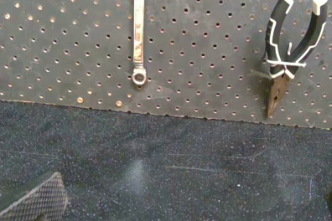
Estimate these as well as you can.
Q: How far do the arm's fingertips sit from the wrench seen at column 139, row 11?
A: approx. 257 millimetres
